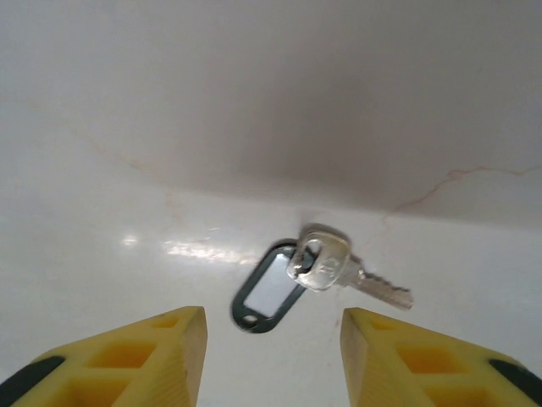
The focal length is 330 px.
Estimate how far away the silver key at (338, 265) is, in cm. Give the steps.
Actual size ≈ 5.0 cm
Opposite edges: (296, 249), (411, 295)
Size in pixels = √((411 - 296)² + (295 - 249)²) = 124 px
Distance from the camera = focal length · actual size / size in pixels = 330 · 5.0 / 124 = 13.3 cm
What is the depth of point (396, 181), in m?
0.121
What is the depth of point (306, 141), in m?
0.121
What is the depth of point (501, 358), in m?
0.065
